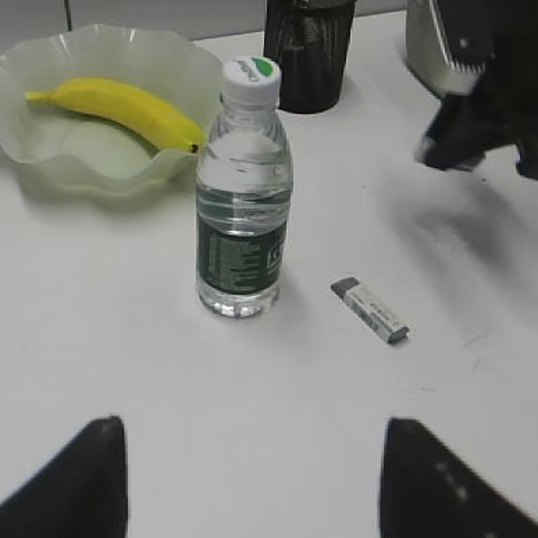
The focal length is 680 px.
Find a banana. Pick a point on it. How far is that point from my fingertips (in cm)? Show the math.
Where the fingertips would meet: at (253, 486), depth: about 12.0 cm
Banana: at (128, 110), depth: about 58.1 cm
Forward = object depth - fingertip depth = 58.1 - 12.0 = 46.1 cm
Right of the fingertips: about -9.5 cm
Down from the fingertips: about -18.3 cm
Total distance = sqrt(forward^2 + right^2 + down^2) = sqrt(46.1^2 + (-9.5)^2 + (-18.3)^2) = 50.5 cm
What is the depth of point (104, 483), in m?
0.102
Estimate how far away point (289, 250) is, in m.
0.516
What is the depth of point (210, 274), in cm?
44.5
